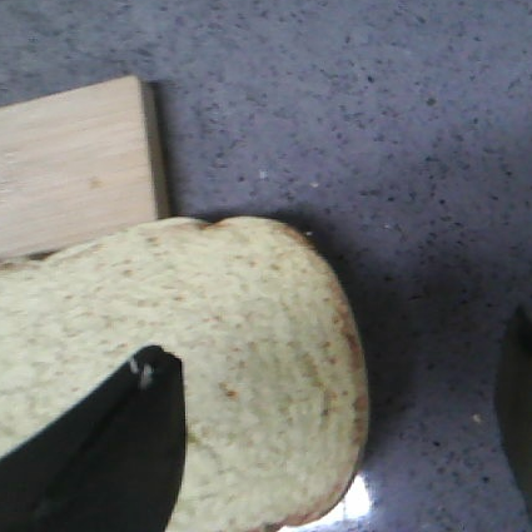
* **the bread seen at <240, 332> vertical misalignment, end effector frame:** down by 4.0 centimetres
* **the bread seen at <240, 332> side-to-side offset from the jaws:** left by 3.2 centimetres
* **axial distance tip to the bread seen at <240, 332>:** 8.6 centimetres
